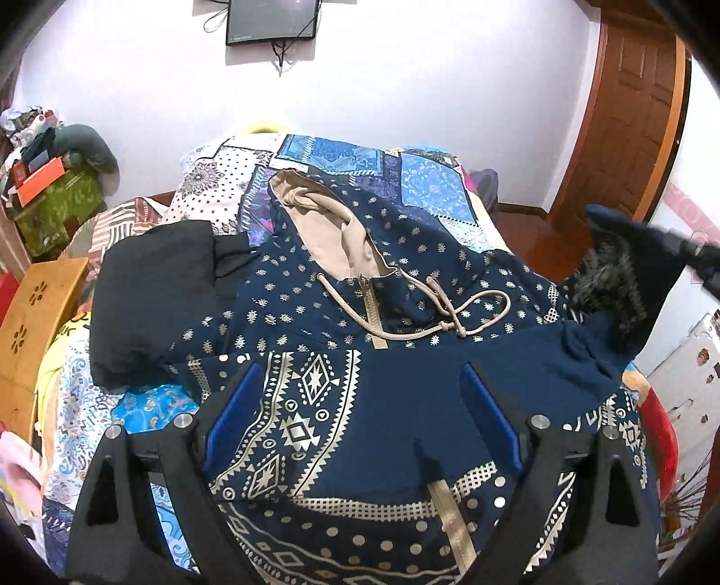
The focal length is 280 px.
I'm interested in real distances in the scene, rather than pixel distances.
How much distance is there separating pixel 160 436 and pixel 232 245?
39.2 centimetres

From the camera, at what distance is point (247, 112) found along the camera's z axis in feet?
3.382

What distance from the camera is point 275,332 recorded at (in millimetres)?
258

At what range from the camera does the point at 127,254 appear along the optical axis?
0.291 meters

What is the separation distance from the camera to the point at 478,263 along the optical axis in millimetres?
296

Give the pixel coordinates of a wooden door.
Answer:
(638,112)

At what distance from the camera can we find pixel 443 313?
0.923 feet

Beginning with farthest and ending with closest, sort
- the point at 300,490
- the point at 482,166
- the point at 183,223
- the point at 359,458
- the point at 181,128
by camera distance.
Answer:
the point at 482,166, the point at 181,128, the point at 183,223, the point at 359,458, the point at 300,490

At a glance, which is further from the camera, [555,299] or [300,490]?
[555,299]

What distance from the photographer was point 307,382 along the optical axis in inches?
9.49

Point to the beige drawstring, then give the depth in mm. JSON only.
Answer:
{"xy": [450, 310], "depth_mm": 280}

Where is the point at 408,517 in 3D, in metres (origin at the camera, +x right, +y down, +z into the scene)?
(0.033, 0.156, 0.140)

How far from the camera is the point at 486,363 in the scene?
9.70 inches

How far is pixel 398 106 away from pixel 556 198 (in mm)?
1487

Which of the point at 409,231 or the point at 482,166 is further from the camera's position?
the point at 482,166

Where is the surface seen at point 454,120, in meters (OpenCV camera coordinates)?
(0.529, -0.958, 1.282)

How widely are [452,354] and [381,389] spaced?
0.084 metres

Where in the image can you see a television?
(269, 20)

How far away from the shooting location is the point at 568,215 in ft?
5.336

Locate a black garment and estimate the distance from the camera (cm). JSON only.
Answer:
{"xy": [152, 296], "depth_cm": 25.5}

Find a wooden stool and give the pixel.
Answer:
(32, 324)

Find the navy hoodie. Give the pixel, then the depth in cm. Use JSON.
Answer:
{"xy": [360, 315], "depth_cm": 30.2}

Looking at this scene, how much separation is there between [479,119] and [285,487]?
1779 millimetres
